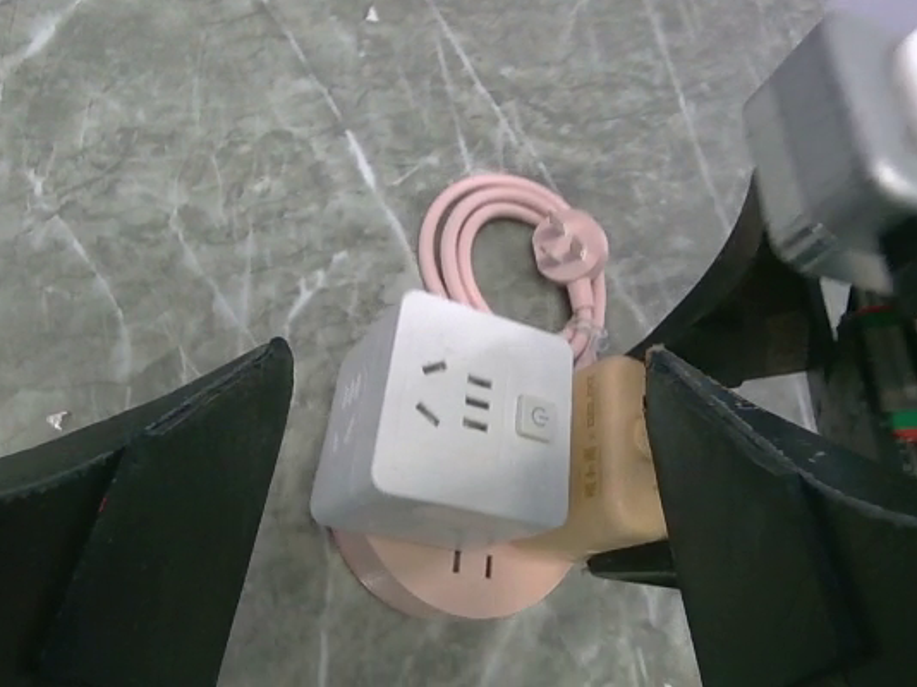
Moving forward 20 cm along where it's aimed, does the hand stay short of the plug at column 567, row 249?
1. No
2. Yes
1.
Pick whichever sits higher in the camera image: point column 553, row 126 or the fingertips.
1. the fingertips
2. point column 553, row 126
2.
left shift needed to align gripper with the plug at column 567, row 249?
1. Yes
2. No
2.
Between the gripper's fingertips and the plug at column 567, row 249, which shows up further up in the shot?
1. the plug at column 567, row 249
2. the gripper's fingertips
1.
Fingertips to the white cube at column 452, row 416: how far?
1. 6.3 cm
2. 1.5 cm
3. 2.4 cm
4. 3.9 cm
4.
